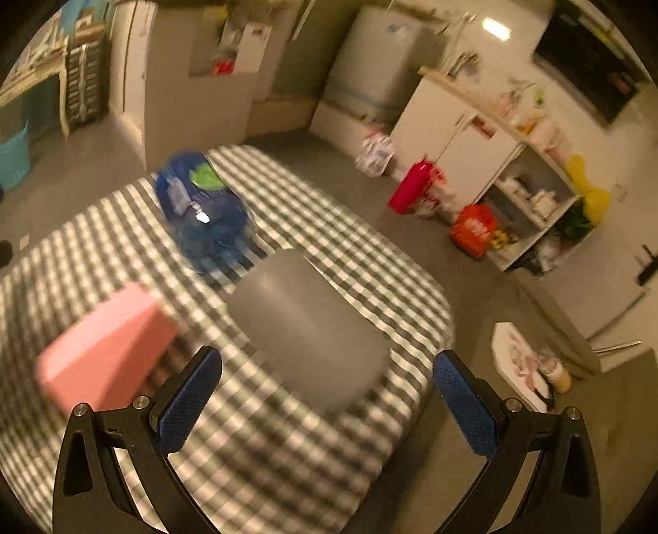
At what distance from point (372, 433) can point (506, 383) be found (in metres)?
0.573

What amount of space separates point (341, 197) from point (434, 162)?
68.4 centimetres

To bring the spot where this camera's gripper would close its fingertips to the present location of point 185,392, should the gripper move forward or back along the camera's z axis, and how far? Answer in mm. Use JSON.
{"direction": "back", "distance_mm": 56}

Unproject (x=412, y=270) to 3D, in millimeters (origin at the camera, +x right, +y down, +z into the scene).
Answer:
(103, -7, 304)

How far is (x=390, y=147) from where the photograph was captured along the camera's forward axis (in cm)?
140.6

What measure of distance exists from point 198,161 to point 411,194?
4.061ft

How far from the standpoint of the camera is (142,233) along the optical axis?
0.205m

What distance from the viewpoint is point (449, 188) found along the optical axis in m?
1.277

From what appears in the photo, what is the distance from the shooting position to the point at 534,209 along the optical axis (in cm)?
121.9

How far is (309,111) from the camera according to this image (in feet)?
5.075

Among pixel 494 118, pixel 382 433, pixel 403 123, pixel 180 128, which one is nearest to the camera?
pixel 382 433

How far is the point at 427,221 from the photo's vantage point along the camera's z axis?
1.448 metres

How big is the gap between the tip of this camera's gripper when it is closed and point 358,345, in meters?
0.025

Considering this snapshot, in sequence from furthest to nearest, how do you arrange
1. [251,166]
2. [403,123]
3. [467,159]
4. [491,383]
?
[403,123] → [467,159] → [491,383] → [251,166]

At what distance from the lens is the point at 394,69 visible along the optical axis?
3.570ft

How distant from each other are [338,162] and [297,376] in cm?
156.5

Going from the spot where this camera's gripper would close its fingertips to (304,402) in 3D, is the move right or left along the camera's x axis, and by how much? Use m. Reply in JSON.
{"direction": "left", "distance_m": 0.020}

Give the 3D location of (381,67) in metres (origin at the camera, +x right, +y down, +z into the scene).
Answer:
(0.310, -1.257, 1.117)

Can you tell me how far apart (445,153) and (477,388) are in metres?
1.612

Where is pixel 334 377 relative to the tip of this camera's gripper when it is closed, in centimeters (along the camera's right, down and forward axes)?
(0.2, 2.3, 1.1)

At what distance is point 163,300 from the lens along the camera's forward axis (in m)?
0.180

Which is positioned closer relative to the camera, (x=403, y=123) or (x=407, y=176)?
(x=407, y=176)

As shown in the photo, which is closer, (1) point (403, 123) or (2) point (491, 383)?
(2) point (491, 383)

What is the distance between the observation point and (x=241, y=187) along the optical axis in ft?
0.953

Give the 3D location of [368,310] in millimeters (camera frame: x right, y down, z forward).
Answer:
(38, 34, 246)

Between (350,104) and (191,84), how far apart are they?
3.367ft

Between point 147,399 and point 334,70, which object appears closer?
point 147,399
